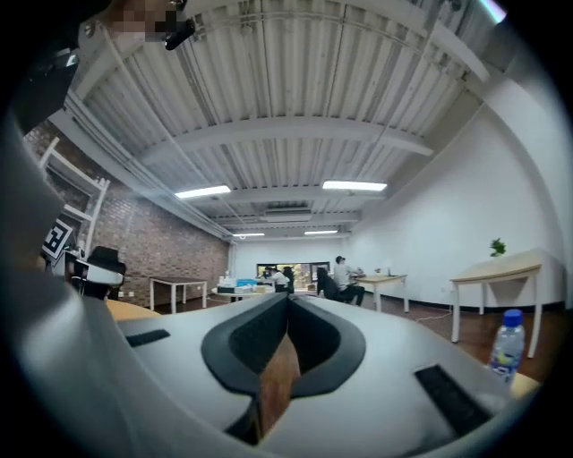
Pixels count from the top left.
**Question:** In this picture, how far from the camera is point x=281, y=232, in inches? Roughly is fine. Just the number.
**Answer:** 205

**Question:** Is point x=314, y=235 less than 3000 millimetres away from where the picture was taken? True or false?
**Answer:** False.

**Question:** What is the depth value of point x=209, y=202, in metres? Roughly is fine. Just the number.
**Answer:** 3.14

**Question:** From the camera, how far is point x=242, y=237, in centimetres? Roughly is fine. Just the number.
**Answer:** 517

